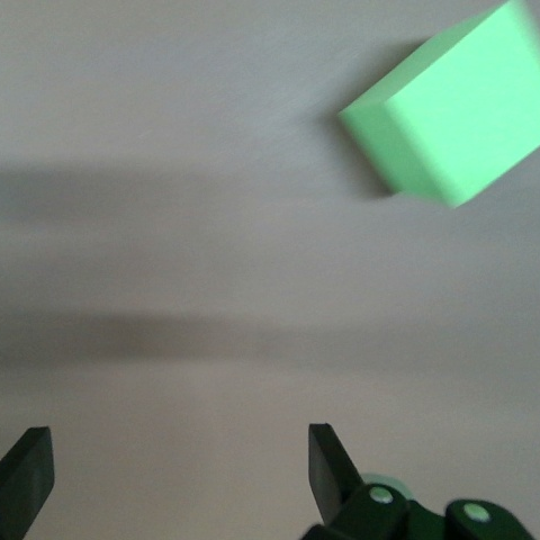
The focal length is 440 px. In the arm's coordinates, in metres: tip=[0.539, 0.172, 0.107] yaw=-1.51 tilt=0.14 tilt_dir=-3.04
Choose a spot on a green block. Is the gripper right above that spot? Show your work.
Green block: at (479, 96)
Where the gripper would land: (190, 324)
Error right in the image ≈ 0.131 m
Error up in the image ≈ 0.123 m
Image right, in the arm's axes = (cos(yaw), sin(yaw)) = (cos(-1.51), sin(-1.51)) = (0.061, -0.998)
Image up, in the arm's axes = (-sin(yaw), cos(yaw)) = (0.998, 0.061)
Move = error right * image right + error up * image up = 0.131 * (0.061, -0.998) + 0.123 * (0.998, 0.061) = (0.131, -0.123) m
Goal = tip + move = (0.539, 0.172) + (0.131, -0.123) = (0.670, 0.049) m
Distance to move = sqrt(0.131^2 + (-0.123)^2) = 0.180 m
Lined up (within 0.02 m)? 0.180 >= 0.02, so no
